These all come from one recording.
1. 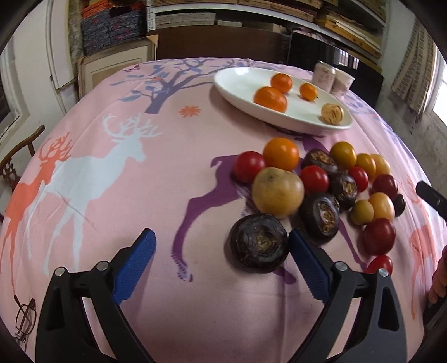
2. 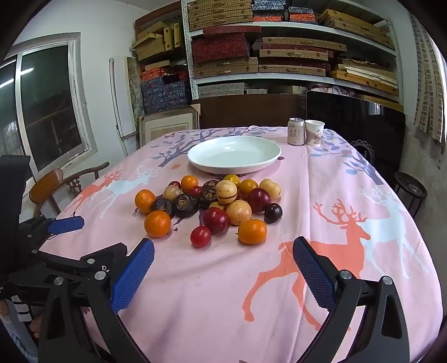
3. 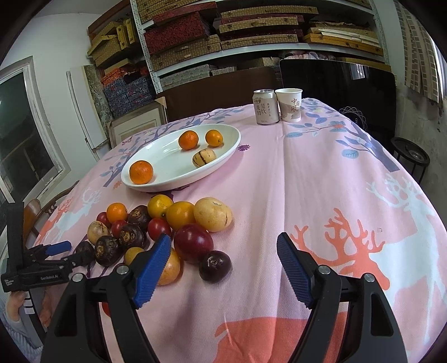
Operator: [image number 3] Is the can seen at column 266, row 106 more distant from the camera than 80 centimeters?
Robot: No
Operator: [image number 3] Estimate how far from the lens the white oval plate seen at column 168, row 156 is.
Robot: 38.2 centimeters
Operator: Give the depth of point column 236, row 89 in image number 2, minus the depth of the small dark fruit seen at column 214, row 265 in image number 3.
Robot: 109.8 centimeters
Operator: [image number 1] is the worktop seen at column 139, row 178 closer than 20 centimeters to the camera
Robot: Yes
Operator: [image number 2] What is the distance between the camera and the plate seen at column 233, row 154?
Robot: 50.4 centimeters
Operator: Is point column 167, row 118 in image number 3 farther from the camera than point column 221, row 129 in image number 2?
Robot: Yes
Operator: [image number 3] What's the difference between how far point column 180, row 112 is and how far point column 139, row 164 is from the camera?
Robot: 89.0 centimeters
